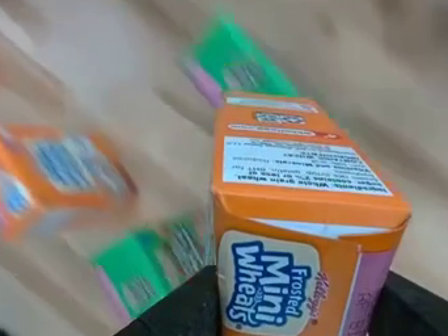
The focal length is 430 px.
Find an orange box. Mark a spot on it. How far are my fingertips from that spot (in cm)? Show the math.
Where the fingertips would meet: at (304, 288), depth ≈ 10.9 cm
Orange box: at (311, 215), depth ≈ 8.4 cm
Forward = object depth − fingertip depth = 8.4 − 10.9 = -2.5 cm
Right of the fingertips ≈ -0.1 cm
Down from the fingertips ≈ -1.8 cm
Distance = √(forward² + right² + down²) = √((-2.5)² + (-0.1)² + (-1.8)²) = 3.1 cm
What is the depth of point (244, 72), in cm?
23.6
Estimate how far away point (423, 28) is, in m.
0.317
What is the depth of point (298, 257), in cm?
8.7
